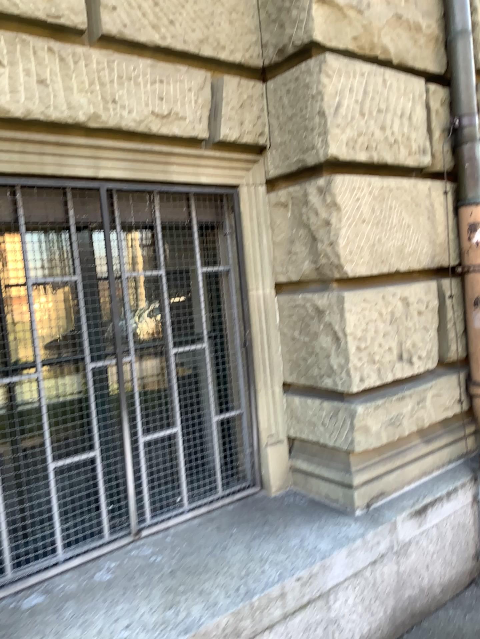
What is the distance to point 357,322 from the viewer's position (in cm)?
233

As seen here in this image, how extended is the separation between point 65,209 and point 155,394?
892 millimetres

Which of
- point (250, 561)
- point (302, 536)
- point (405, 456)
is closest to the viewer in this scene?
point (250, 561)

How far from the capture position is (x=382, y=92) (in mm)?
2463

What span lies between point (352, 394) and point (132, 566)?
1.16 meters

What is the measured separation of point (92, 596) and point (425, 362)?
1.84 metres

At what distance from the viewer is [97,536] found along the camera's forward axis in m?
2.20

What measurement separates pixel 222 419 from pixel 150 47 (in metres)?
1.71

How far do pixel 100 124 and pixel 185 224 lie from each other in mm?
639

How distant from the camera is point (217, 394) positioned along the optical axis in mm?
2604

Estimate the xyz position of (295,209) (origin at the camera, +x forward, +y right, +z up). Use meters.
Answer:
(2.44, 0.26, 0.48)

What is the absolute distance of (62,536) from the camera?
2160 millimetres

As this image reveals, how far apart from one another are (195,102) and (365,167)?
2.66ft

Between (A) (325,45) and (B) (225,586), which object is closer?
(B) (225,586)

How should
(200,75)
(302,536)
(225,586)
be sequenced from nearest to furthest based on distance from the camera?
(225,586) → (302,536) → (200,75)

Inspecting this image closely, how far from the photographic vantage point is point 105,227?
2.24 metres

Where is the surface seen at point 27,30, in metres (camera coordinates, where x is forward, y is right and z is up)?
(1.92, -0.77, 1.03)

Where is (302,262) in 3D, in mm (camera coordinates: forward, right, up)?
(2447, 295, 234)

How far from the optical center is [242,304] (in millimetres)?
2635

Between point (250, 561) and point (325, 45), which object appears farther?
point (325, 45)

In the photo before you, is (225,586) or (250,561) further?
(250,561)

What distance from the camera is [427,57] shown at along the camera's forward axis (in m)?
2.70

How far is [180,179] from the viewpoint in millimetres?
2334
